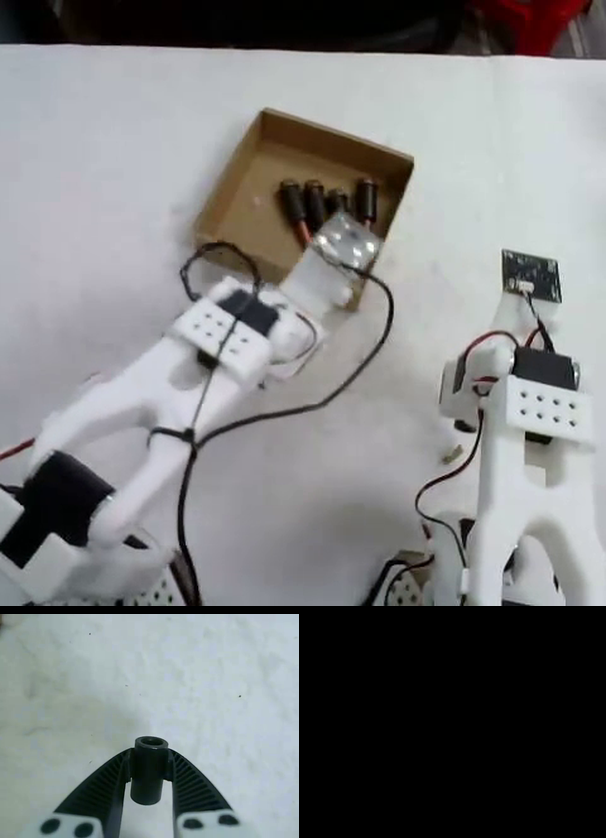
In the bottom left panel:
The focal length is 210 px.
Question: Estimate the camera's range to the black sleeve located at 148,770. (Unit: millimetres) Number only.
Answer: 117

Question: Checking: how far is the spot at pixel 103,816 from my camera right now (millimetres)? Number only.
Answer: 81

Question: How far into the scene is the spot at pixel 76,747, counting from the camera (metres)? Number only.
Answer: 0.154

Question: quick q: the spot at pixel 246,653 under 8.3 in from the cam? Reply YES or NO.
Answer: YES

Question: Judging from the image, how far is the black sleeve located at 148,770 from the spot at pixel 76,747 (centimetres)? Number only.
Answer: 6.6

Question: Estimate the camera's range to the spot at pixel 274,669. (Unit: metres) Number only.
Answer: 0.136

